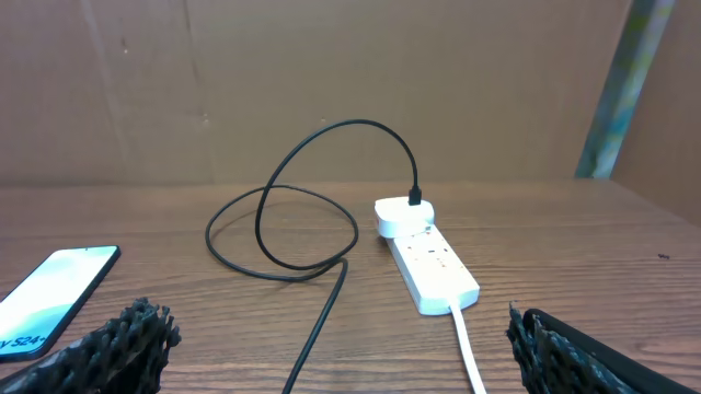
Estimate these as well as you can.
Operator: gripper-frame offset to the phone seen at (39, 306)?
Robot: left: 11.6in, down: 6.5in, forward: 7.4in
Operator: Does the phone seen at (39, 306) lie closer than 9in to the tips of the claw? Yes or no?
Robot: no
